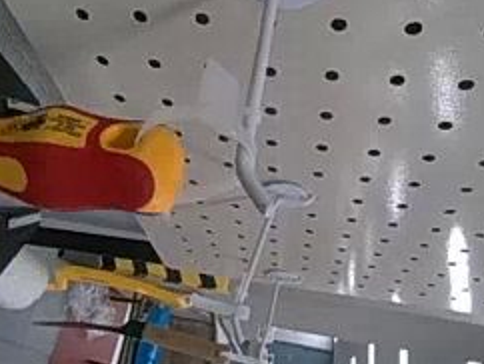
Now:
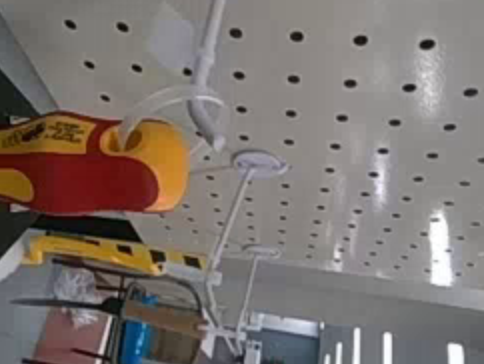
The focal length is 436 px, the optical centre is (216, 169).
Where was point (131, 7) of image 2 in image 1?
[164, 45]
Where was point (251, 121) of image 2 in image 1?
[280, 153]
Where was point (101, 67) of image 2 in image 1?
[130, 101]
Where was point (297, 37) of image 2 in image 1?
[331, 76]
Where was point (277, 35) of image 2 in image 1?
[312, 74]
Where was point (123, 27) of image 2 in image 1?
[154, 63]
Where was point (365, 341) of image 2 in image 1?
[379, 356]
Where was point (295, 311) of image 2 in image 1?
[309, 326]
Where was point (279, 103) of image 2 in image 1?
[309, 137]
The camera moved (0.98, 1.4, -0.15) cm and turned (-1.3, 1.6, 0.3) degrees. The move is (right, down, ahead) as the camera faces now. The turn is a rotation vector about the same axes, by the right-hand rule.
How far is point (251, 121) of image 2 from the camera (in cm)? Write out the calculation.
Match in image 1: (280, 153)
Lens distortion: small
Without the rotation = (280, 153) rotated by (1.3, -1.6, -0.3) degrees = (268, 143)
Shift in y = 143 - 121 = 22 px
Pixels from centre = 143 - 169 = -26 px
Depth = (focal length * move down - pixels from centre * move ahead) / shift = (436 * 1.4 - (-26) * (-0.15)) / 22 = (610.4 - 3.9) / 22 = 606.5 / 22 = 27.6 cm
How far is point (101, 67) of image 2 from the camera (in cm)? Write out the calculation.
Match in image 1: (130, 101)
Lens distortion: small
Without the rotation = (130, 101) rotated by (1.3, -1.6, -0.3) degrees = (117, 91)
Shift in y = 91 - 67 = 24 px
Pixels from centre = 91 - 169 = -78 px
Depth = (focal length * move down - pixels from centre * move ahead) / shift = (436 * 1.4 - (-78) * (-0.15)) / 24 = (610.4 - 11.7) / 24 = 598.7 / 24 = 24.9 cm
